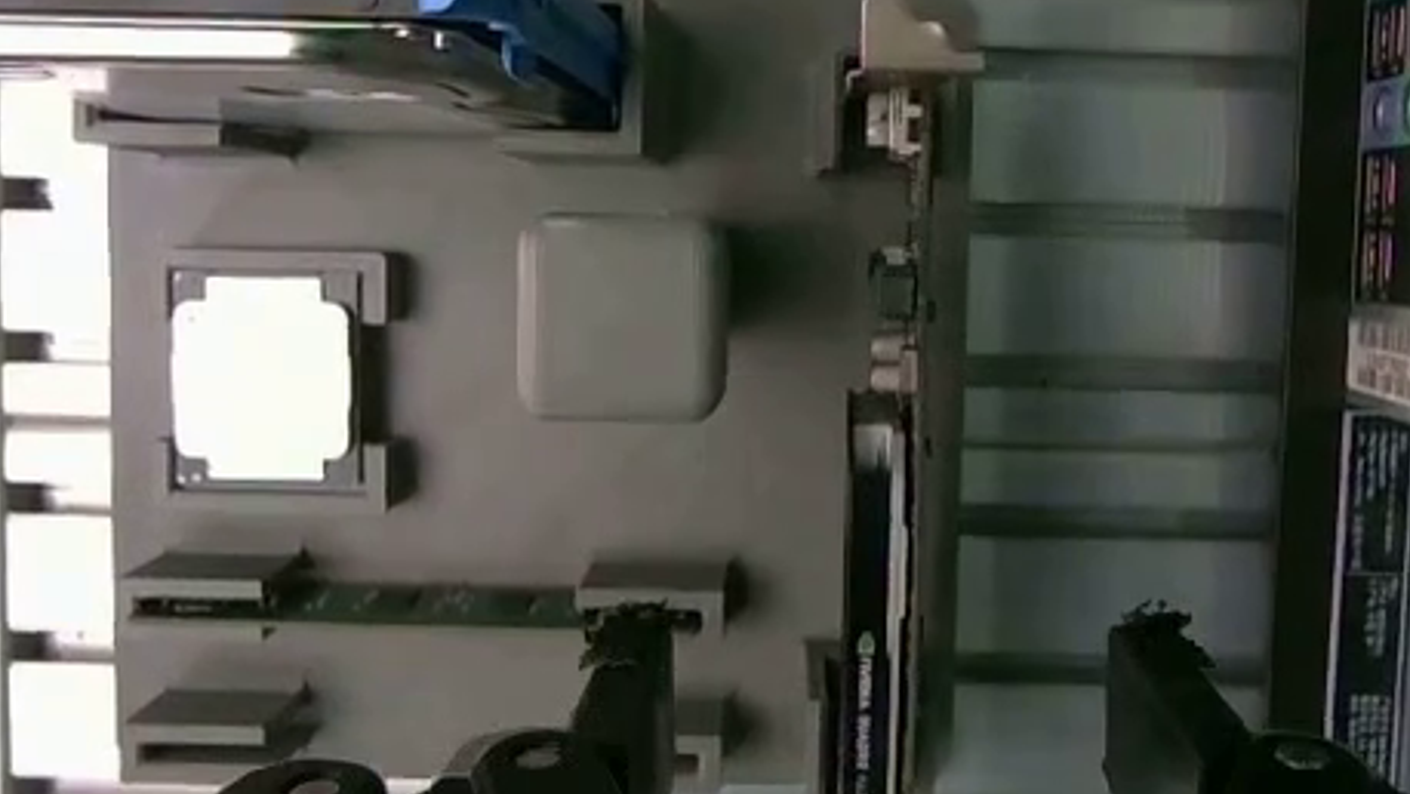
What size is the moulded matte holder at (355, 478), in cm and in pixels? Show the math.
Actual size ~ 6.4 cm
Opposite edges: (280, 253), (280, 512)
Size in pixels = 512 - 253 = 259 px
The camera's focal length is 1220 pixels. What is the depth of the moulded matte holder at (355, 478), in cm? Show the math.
Depth = focal length * actual size / size in pixels = 1220 * 6.4 / 259 = 30.1 cm
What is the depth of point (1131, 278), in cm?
31.5
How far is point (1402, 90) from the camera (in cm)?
27.9
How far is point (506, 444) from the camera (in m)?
0.31
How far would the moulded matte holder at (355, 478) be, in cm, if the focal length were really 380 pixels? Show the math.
Depth = focal length * actual size / size in pixels = 380 * 6.4 / 259 = 9.4 cm
